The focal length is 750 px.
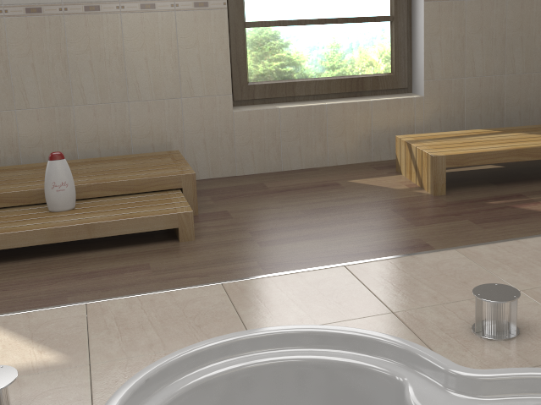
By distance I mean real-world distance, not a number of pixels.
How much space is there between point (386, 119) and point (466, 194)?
99cm

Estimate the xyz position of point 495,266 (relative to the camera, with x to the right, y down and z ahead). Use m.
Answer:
(0.89, 0.26, 2.94)

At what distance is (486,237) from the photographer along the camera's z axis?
3284 mm

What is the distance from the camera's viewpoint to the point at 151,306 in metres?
2.76

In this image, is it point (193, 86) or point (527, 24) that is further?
point (527, 24)

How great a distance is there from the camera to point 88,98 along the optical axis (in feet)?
14.1

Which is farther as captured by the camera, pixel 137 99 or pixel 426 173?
pixel 137 99

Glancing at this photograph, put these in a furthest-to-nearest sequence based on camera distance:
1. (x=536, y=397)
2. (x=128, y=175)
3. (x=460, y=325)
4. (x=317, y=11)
1. (x=317, y=11)
2. (x=128, y=175)
3. (x=460, y=325)
4. (x=536, y=397)

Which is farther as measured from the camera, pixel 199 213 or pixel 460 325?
pixel 199 213

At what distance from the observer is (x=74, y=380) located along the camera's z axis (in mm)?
2263

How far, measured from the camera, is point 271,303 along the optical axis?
2722mm

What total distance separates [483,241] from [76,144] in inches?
92.8

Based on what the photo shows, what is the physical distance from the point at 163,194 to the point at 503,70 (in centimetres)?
254

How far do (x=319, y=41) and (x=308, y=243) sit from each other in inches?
72.8

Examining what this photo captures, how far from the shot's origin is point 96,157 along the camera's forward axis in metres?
4.26

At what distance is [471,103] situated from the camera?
4902 millimetres

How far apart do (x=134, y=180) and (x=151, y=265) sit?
0.69 metres

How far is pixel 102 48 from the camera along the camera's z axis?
424 centimetres

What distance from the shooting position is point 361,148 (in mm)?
4784

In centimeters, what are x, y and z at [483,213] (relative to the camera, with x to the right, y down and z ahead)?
(104, 5, 362)

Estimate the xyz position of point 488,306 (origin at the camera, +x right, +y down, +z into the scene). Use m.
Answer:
(0.69, 0.33, 2.35)

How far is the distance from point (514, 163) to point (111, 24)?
255 centimetres

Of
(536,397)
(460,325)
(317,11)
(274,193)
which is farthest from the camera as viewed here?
(317,11)
